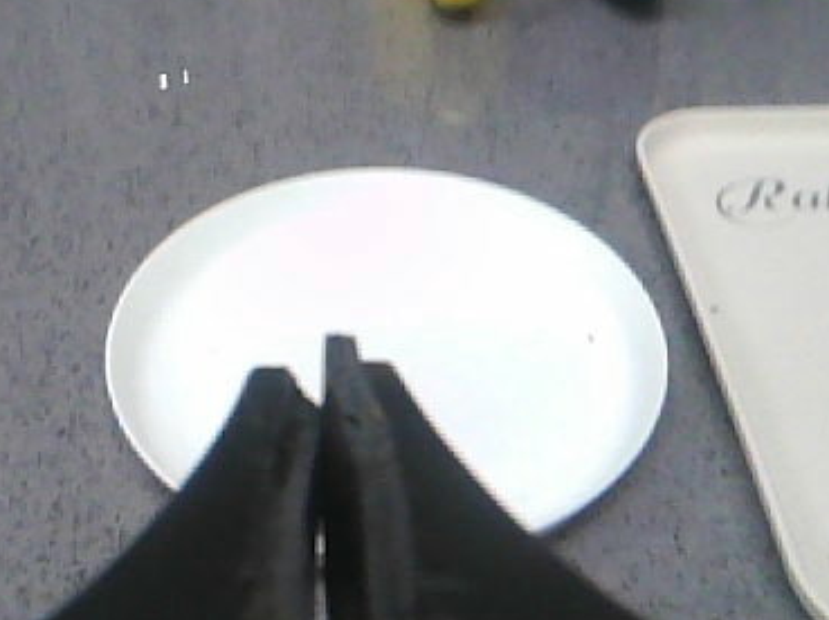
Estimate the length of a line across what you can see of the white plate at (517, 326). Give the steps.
Actual size ≈ 18.7 cm
Edges: (118, 305), (666, 373)
Apparent size = sqrt((666 - 118)^2 + (373 - 305)^2) = 552 px
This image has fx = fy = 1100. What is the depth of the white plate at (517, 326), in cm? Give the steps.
Distance = focal length * actual size / apparent size = 1100 * 18.7 / 552 = 37.3 cm
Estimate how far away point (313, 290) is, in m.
0.42
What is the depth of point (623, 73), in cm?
54.8
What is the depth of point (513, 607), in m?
0.07
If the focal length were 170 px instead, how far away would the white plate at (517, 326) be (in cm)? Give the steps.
Distance = focal length * actual size / apparent size = 170 * 18.7 / 552 = 5.8 cm
